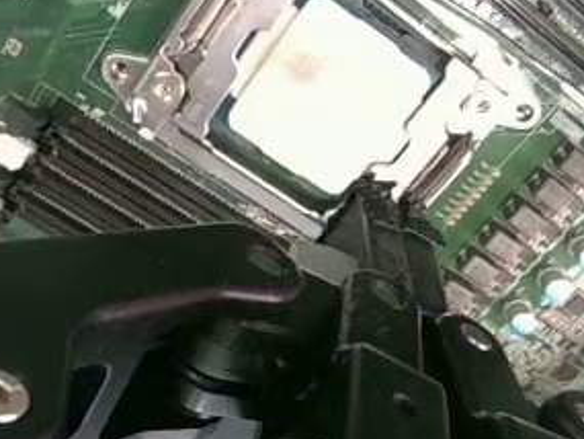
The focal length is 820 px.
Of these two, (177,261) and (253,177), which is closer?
(177,261)

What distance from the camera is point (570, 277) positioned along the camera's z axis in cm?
24.5

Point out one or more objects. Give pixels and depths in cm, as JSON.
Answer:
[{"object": "small pale silvery-beige square cpu", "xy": [328, 101], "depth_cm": 21.4}]

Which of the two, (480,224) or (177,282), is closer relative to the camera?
(177,282)

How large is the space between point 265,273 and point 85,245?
0.03 m

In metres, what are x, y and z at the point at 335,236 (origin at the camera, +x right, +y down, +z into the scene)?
(0.009, 0.004, 0.160)

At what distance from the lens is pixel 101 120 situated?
8.93 inches

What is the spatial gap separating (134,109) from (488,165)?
0.10 metres

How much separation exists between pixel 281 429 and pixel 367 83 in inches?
4.93

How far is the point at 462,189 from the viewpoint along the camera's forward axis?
233mm

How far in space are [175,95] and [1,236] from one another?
7.1 cm

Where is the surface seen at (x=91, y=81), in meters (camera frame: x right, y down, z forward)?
(-0.053, -0.036, 0.222)

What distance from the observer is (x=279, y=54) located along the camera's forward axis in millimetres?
209

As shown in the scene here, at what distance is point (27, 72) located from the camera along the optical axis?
22.1cm

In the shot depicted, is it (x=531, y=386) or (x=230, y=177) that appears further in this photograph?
(x=531, y=386)

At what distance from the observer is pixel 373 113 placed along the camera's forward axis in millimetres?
215

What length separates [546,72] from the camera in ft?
0.71

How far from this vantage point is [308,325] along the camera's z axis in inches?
4.49
